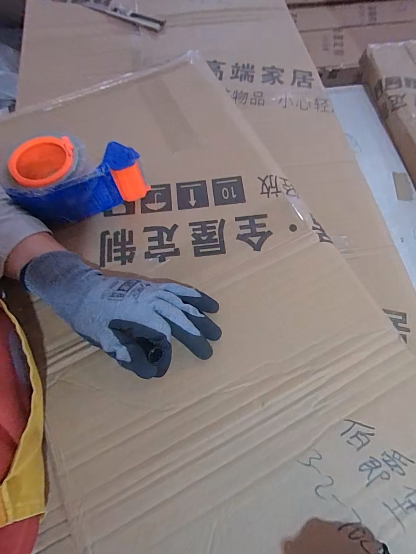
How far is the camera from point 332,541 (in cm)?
24.8

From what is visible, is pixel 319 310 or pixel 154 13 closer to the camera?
pixel 319 310

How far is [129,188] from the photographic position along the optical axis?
37.8 cm

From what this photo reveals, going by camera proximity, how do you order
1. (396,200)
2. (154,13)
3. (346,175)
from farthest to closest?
(396,200), (154,13), (346,175)

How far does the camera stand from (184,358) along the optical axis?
0.31 meters

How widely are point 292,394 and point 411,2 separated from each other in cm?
248.5

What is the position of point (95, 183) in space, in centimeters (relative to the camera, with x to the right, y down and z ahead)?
(-12.9, -10.8, 34.3)

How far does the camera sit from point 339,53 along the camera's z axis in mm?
1614

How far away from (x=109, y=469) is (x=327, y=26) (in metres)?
2.19

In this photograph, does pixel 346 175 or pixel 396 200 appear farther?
pixel 396 200

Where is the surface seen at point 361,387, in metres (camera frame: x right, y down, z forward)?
(0.163, 0.118, 0.294)

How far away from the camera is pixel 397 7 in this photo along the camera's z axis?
5.488 feet

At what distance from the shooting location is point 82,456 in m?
0.29

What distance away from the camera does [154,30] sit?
61.5 cm

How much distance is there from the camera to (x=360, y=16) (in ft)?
5.24

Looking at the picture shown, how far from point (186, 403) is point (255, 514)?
0.385ft

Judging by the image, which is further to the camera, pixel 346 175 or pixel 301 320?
pixel 346 175

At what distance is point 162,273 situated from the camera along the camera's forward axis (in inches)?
13.80

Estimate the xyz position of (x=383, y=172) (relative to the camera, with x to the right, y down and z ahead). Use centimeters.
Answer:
(46.7, -27.8, 75.7)

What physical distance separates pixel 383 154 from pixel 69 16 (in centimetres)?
81.7

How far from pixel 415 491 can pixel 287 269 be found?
251 mm

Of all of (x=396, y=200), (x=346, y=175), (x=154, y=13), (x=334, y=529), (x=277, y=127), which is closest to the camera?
(x=334, y=529)

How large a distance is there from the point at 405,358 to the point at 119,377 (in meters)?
0.31
